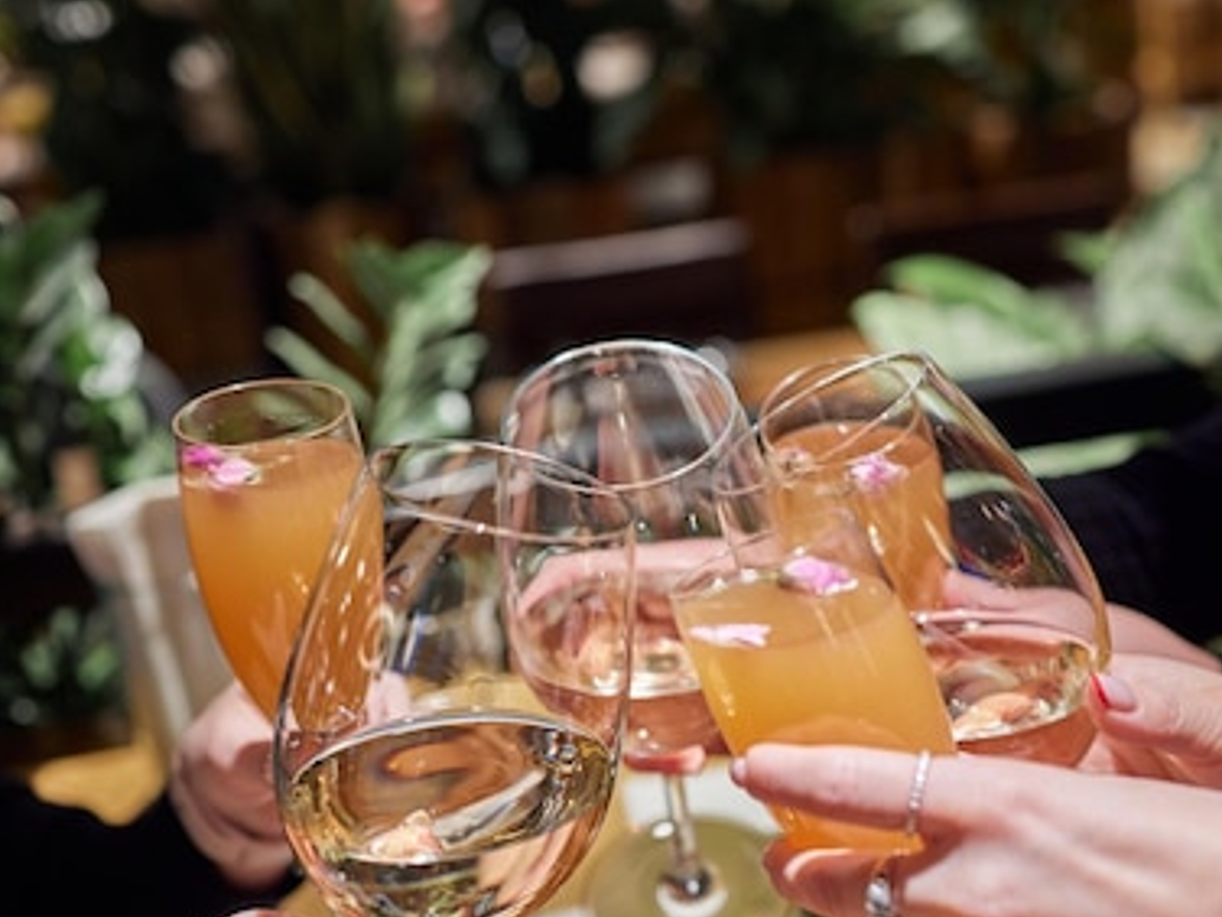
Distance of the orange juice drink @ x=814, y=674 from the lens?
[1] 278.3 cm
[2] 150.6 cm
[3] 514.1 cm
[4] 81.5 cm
4
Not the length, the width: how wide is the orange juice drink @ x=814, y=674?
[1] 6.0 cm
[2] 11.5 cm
1
